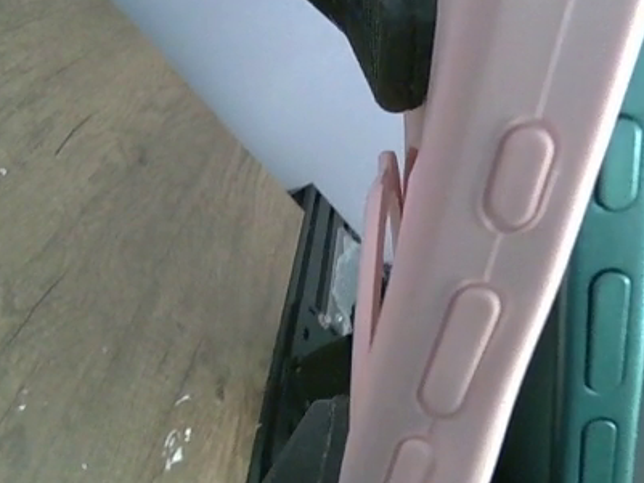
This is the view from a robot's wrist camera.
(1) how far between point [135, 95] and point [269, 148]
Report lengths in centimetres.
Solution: 22.6
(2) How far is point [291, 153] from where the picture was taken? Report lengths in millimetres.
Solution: 799
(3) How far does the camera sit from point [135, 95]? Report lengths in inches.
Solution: 23.6
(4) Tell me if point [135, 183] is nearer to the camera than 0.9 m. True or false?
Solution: True
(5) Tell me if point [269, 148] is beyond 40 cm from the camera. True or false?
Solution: True
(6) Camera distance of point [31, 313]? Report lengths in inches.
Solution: 15.8
